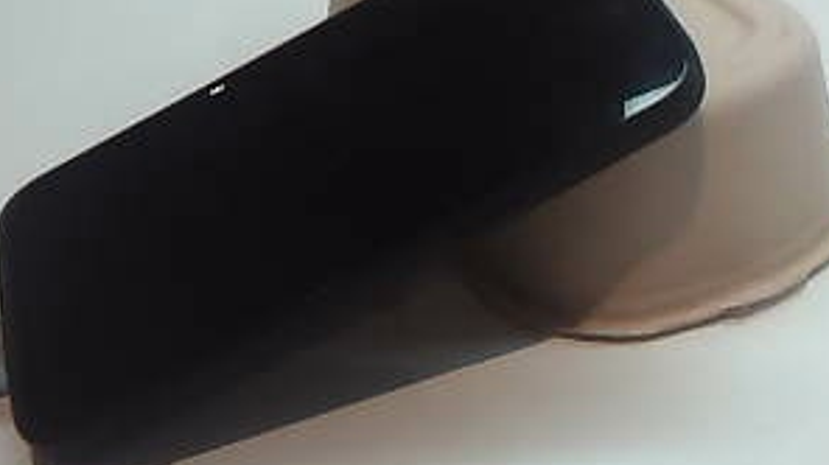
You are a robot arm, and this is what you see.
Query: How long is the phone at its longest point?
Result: around 16.2 centimetres
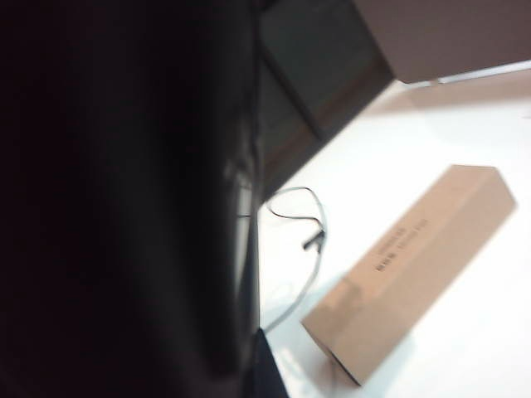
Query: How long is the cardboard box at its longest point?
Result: around 28.7 centimetres
